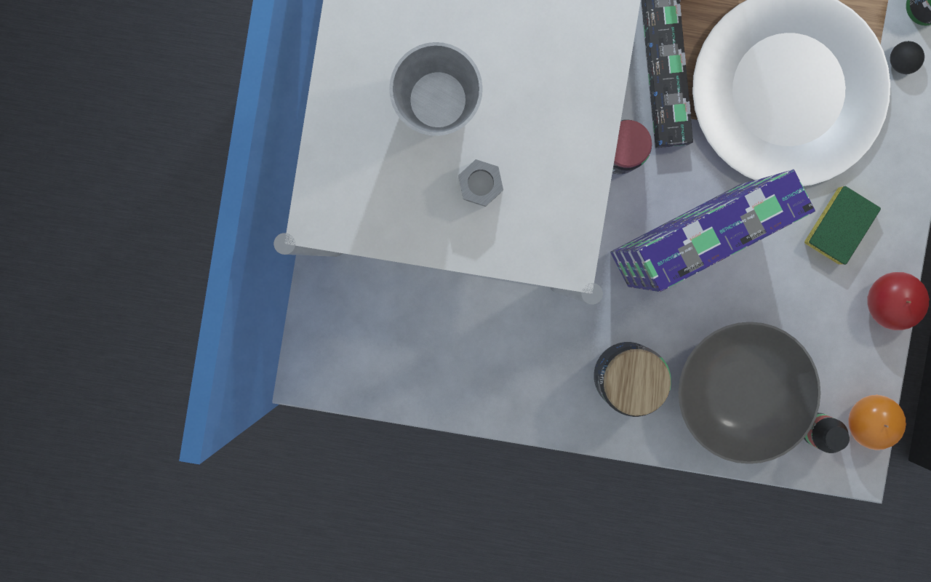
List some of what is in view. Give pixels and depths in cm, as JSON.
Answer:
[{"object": "jar", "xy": [632, 379], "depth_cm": 159.3}, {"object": "cup", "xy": [436, 89], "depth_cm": 121.1}]

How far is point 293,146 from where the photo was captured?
1.52 metres

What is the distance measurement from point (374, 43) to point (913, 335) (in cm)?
158.2

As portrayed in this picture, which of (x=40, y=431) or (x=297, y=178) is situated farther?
(x=40, y=431)

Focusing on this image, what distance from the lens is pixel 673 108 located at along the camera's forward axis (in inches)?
65.15

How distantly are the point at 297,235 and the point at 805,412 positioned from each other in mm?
774

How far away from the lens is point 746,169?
1.68 metres

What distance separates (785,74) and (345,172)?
0.73 m

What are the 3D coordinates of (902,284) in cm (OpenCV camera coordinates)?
(55.6, -0.9, 163.2)

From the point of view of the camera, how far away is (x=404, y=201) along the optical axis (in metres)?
1.22

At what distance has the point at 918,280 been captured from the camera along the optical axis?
1.64m

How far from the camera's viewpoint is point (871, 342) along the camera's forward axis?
169.8 centimetres

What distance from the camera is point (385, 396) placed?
1701 millimetres

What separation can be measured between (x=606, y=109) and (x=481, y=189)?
140 mm

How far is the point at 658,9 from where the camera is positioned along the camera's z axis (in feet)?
5.42

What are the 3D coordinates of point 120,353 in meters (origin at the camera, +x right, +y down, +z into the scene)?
(-0.658, 0.120, 2.450)

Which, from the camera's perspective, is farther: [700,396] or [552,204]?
[700,396]

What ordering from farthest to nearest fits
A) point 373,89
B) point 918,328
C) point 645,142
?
point 918,328 → point 645,142 → point 373,89
